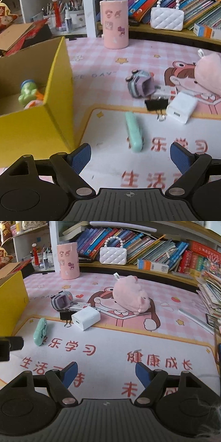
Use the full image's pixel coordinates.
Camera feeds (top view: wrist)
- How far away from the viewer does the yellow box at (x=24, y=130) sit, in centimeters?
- 15.3 cm
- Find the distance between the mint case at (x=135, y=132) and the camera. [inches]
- 9.3 in
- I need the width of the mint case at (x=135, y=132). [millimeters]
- 21 mm
